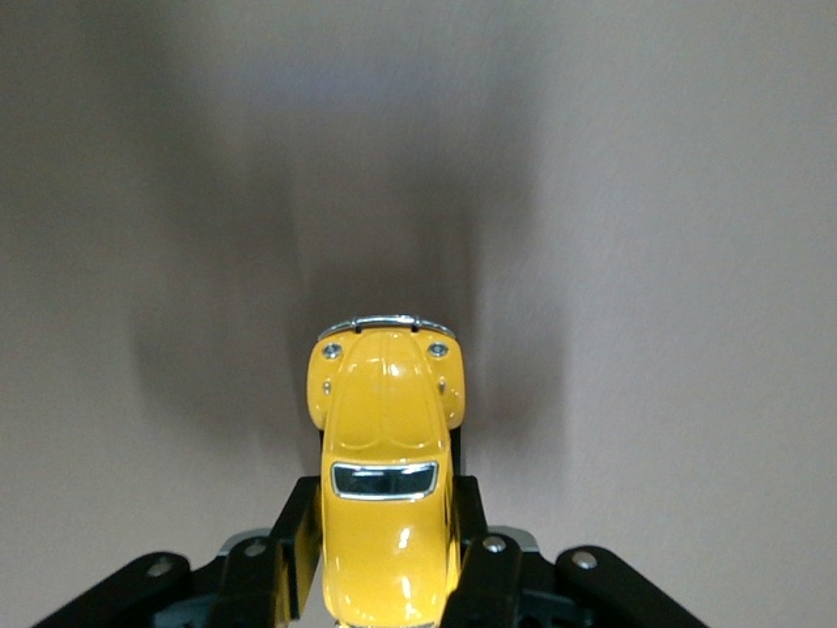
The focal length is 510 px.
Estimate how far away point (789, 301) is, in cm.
15.3
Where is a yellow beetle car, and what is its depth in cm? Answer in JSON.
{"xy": [385, 373], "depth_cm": 13.0}
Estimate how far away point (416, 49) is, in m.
0.14
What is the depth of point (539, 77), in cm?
14.2
